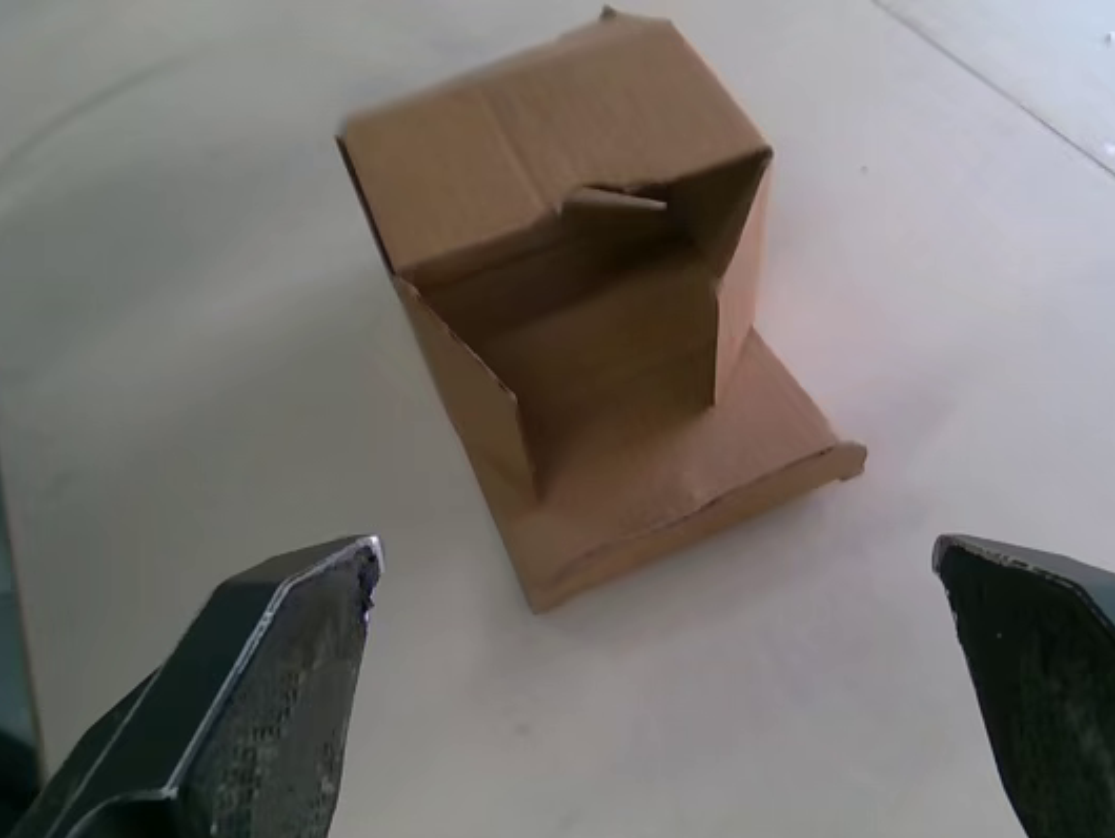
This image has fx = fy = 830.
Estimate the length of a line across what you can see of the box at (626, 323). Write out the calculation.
Real size ≈ 13.7 cm
Edge pixels: (516, 58), (712, 530)
Size in the image = √((712 - 516)² + (530 - 58)²) = 511 px
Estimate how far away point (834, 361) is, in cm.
24.2
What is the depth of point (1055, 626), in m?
0.08
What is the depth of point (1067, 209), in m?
0.27
